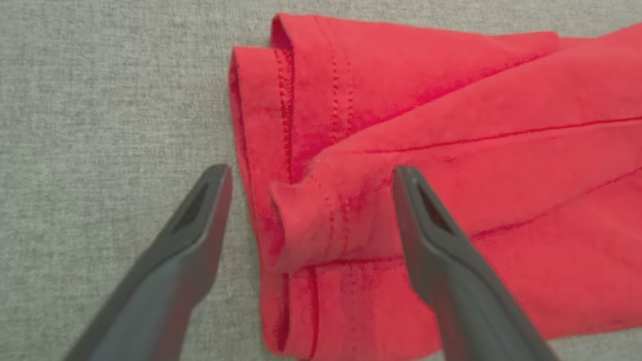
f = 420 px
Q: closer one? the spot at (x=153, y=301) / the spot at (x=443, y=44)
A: spot at (x=153, y=301)
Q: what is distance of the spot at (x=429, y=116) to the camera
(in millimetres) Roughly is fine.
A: 130
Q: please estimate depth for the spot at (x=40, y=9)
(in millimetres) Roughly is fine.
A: 129
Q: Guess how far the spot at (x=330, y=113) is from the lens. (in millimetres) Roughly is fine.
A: 128
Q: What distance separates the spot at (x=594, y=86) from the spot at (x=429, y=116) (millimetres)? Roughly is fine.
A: 75
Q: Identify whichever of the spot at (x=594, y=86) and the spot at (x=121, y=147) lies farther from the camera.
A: spot at (x=594, y=86)
